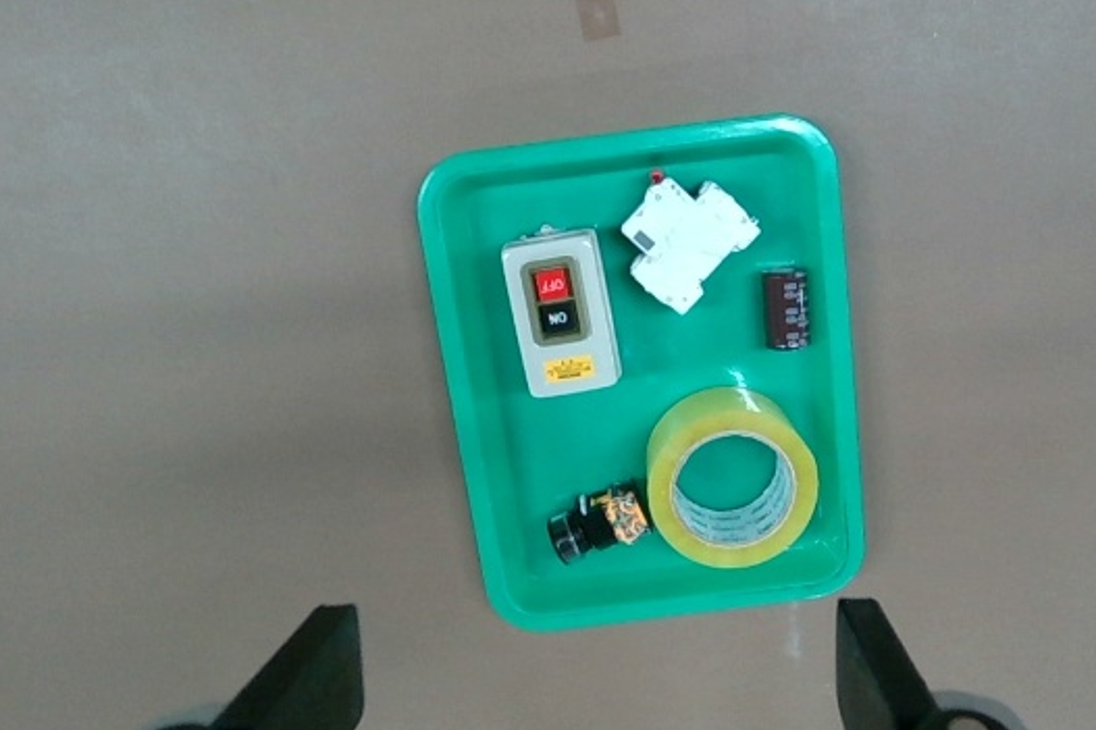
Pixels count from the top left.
**Question:** To fill a windowsill from end to end, which would you need a smaller number of, the tape seen at <718, 537> or the green tray seen at <533, 454>?
**Answer:** The green tray

**Question:** If the ratio of the length of the tape seen at <718, 537> to the length of the green tray seen at <533, 454> were reported as less than 1, would that be an error?
**Answer:** No

**Question:** In an unaltered print of this photo, which half, left or right, should you tell a friend to check for the tape seen at <718, 537>?
**Answer:** Right

